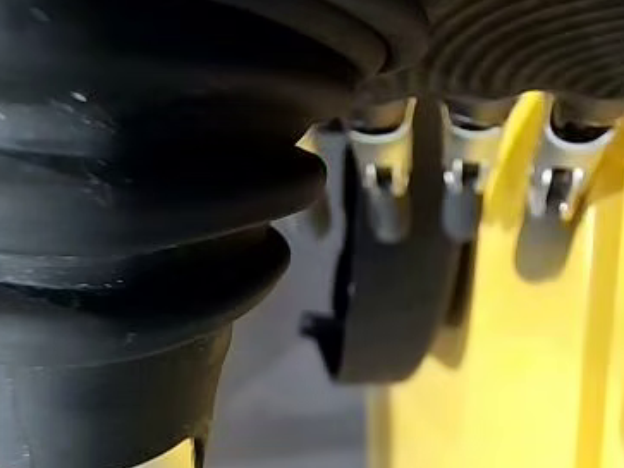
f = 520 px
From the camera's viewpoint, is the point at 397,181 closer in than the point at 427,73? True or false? False.
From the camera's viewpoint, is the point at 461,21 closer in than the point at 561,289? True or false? True.
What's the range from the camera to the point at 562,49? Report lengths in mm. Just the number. 74
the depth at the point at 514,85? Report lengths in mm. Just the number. 84
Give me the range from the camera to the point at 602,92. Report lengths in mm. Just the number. 84
